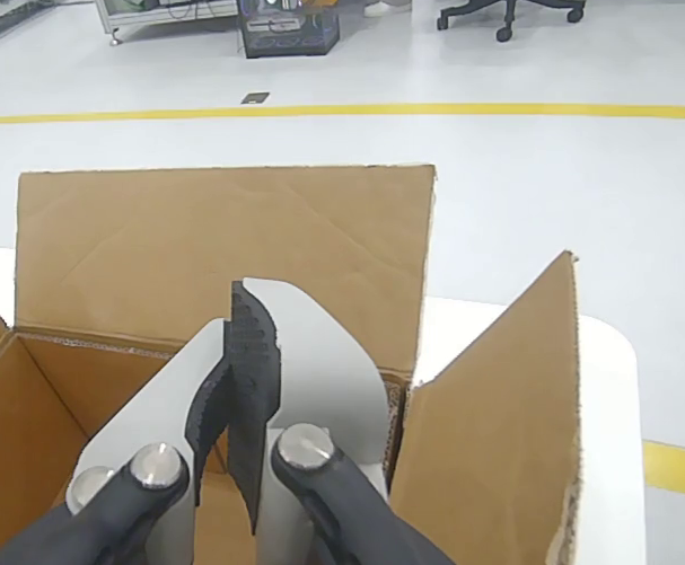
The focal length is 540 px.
The camera sees the point at (278, 202) at a depth of 33 centimeters.
The z-distance from the camera to the point at (431, 432) is 25 centimeters.
Depth-wise, of the point at (356, 32) and the point at (446, 496), the nearer is the point at (446, 496).
Along the viewing axis, the point at (156, 5) lies beyond the point at (274, 511) by 340 centimeters.
The direct distance between the point at (274, 511) and the point at (634, 0) works out to 334 centimeters.
The camera's distance to the point at (634, 0) comes out to 281 centimeters.
The straight-line distance between the point at (356, 32) and the point at (156, 5) is 145 centimeters.
The real-world distance between the point at (446, 496) and the point at (278, 202) is approximately 19 centimeters.
